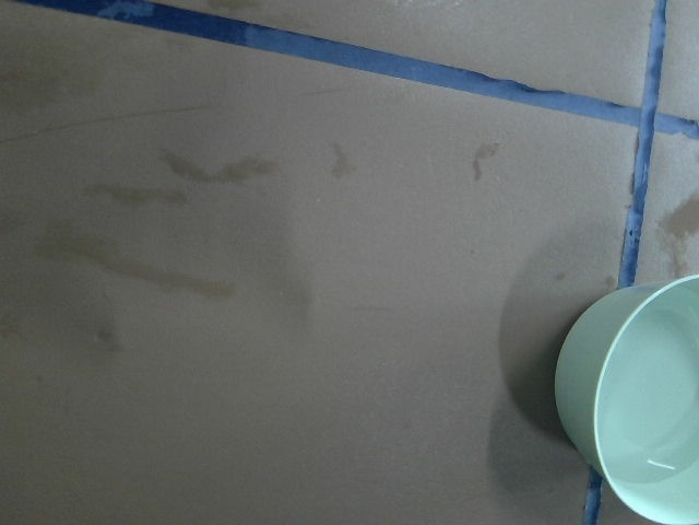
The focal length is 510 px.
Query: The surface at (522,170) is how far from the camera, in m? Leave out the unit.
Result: 0.253
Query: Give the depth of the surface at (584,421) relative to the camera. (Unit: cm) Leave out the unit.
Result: 23.1
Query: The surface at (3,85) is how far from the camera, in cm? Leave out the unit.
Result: 19.6
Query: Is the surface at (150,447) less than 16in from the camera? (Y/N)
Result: Y
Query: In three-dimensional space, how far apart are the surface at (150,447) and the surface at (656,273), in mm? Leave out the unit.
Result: 271
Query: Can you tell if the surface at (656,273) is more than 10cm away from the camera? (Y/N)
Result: Y
